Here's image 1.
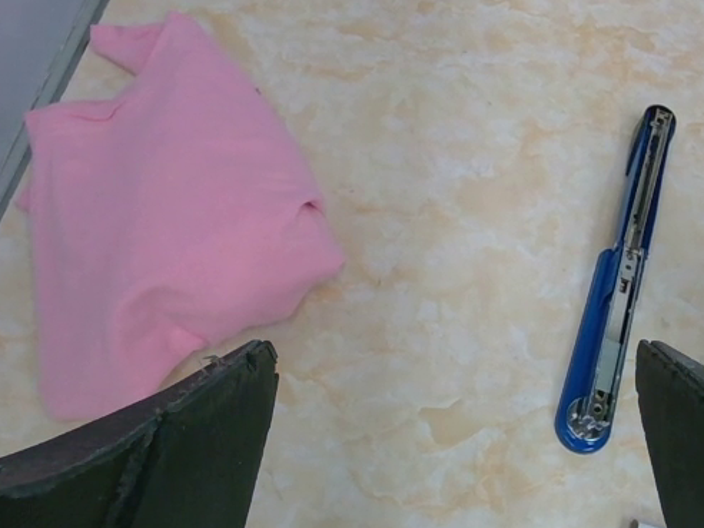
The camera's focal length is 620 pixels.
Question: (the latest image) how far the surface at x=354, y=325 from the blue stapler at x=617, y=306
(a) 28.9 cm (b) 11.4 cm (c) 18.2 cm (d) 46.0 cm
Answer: c

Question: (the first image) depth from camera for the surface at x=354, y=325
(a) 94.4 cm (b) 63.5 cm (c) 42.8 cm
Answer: c

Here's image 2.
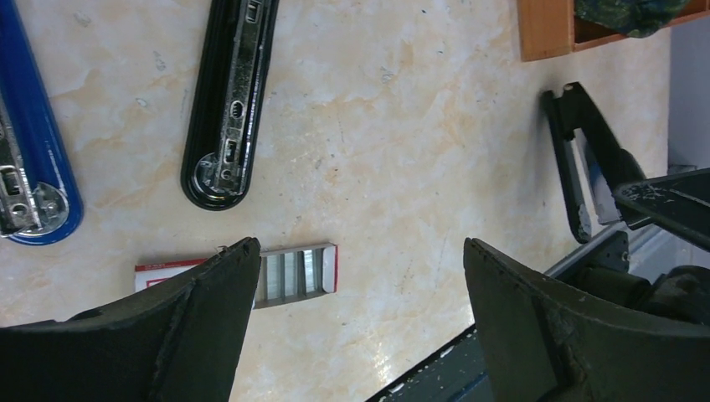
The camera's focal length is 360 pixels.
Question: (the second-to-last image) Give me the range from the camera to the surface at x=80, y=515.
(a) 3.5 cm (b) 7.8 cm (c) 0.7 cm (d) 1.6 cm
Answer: b

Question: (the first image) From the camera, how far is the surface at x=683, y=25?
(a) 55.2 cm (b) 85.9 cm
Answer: a

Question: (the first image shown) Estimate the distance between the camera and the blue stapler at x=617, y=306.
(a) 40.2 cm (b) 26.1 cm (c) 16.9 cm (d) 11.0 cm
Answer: a

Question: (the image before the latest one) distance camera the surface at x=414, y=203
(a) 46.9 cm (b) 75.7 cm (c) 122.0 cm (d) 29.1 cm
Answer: a

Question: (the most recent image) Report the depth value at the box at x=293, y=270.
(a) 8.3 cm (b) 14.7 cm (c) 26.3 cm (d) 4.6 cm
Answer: c

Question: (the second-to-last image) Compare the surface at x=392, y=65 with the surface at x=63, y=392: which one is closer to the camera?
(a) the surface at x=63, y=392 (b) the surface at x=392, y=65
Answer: a

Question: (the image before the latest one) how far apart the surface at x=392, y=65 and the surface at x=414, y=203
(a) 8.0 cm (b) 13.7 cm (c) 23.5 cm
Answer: b

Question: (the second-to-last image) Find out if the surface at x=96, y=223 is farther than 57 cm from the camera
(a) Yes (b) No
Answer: b

